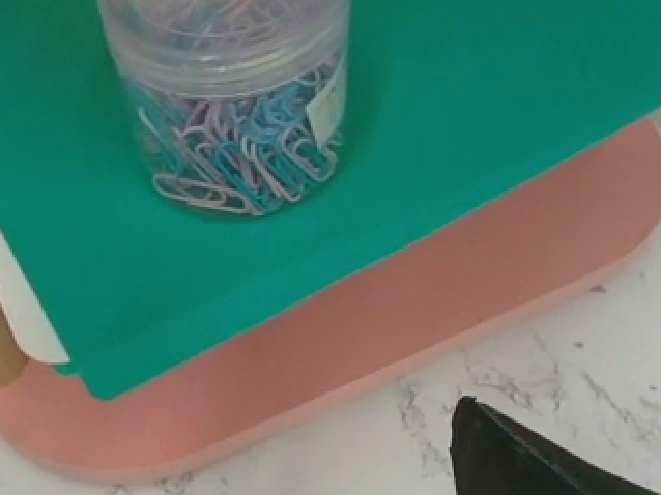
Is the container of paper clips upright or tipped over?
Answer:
It is standing upright.
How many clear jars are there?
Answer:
Just one.
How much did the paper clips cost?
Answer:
I can't tell their price from the photo.
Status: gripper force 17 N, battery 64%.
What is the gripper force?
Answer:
The gripper force is 17 N.
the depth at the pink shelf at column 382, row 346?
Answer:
Close to 39.2 cm.
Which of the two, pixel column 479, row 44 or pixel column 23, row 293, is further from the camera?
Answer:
My answer is pixel column 479, row 44.
